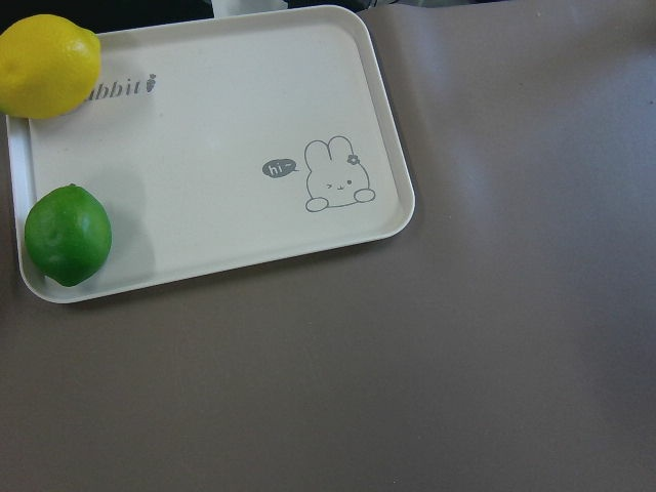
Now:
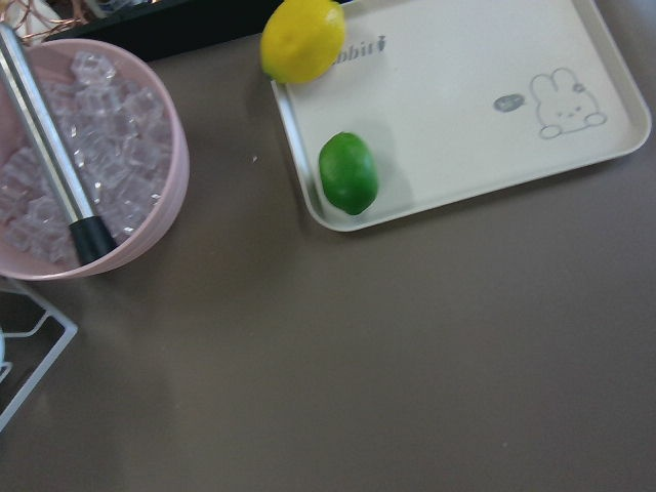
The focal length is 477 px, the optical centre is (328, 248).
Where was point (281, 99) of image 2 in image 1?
[14, 136]
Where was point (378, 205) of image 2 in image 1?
[110, 273]
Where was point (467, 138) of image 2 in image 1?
[228, 203]
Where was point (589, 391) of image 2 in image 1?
out of view
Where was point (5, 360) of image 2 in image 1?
out of view
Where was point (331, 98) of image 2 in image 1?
[79, 140]
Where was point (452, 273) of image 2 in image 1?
[188, 356]
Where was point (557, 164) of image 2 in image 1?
[319, 241]
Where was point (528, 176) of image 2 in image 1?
[286, 252]
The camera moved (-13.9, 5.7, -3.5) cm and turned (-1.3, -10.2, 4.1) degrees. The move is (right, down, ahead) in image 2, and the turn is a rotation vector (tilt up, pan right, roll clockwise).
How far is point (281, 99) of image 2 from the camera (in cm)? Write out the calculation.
Match in image 1: (14, 136)
Lens distortion: small
With the camera's turn undone = (14, 136) rotated by (1.3, 10.2, -4.1) degrees = (116, 153)
Parallax in x = 116 - 281 = -165 px
Pixels from centre = 116 - 328 = -212 px
Depth = (focal length * move right - pixels from centre * move ahead) / parallax = (477 * (-13.9) - (-212) * (-3.5)) / (-165) = (-6630.3 - 742) / (-165) = -7372.3 / (-165) = 44.7 cm
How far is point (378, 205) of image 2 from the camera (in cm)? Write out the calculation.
Match in image 1: (110, 273)
Lens distortion: small
With the camera's turn undone = (110, 273) rotated by (1.3, 10.2, -4.1) degrees = (208, 273)
Parallax in x = 208 - 378 = -170 px
Pixels from centre = 208 - 328 = -120 px
Depth = (focal length * move right - pixels from centre * move ahead) / parallax = (477 * (-13.9) - (-120) * (-3.5)) / (-170) = (-6630.3 - 420) / (-170) = -7050.3 / (-170) = 41.5 cm
